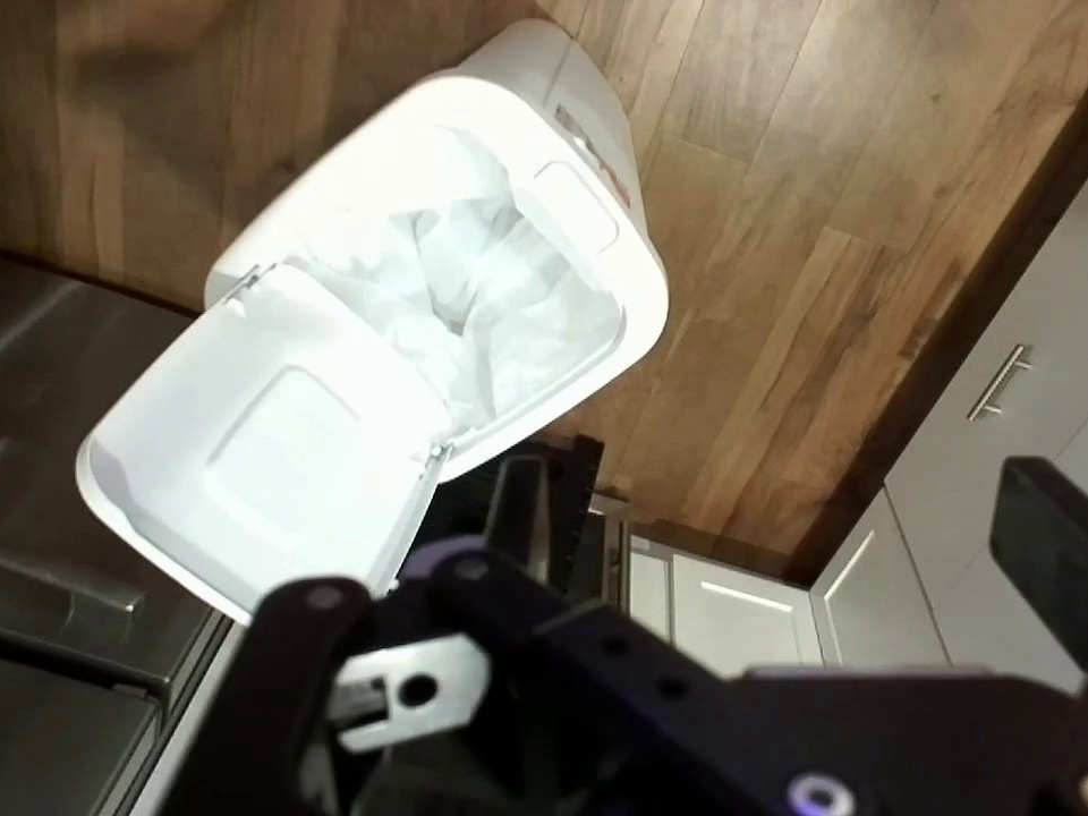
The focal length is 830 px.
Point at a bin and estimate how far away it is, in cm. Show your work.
Location: (631, 289)
Edge pixels: (269, 205), (496, 456)
Size in pixels = sqrt((496 - 269)**2 + (456 - 205)**2) = 338 px
Physical size ~ 32.5 cm
Distance = focal length * physical size / size in pixels = 830 * 32.5 / 338 = 79.8 cm
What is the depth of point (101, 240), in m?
1.361
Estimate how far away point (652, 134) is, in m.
1.217
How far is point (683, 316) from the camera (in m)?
1.383
